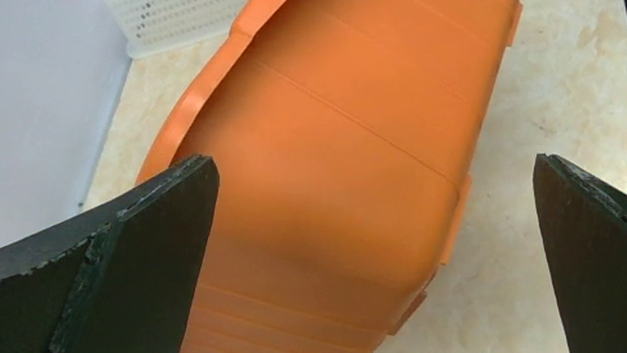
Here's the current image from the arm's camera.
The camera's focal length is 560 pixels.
left or right from the fingertips to the orange bin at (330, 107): Left.
the orange bin approach depth from the fingertips: 5.2 centimetres.
